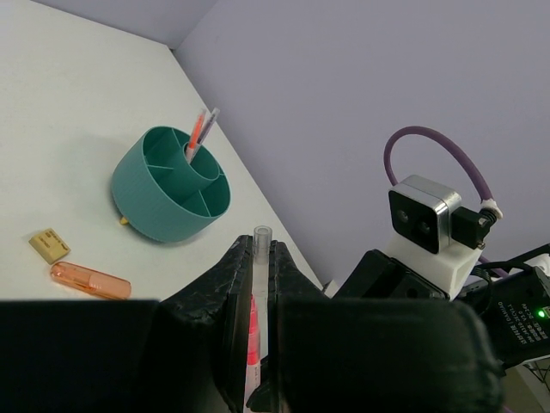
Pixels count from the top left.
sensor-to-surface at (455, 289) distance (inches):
8.4
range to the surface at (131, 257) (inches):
16.7
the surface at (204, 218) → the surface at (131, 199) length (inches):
3.6
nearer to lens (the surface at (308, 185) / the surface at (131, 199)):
surface at (131, 199)
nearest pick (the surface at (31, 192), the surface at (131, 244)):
surface at (31, 192)
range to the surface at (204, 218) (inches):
17.1
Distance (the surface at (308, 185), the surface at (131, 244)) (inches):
17.7
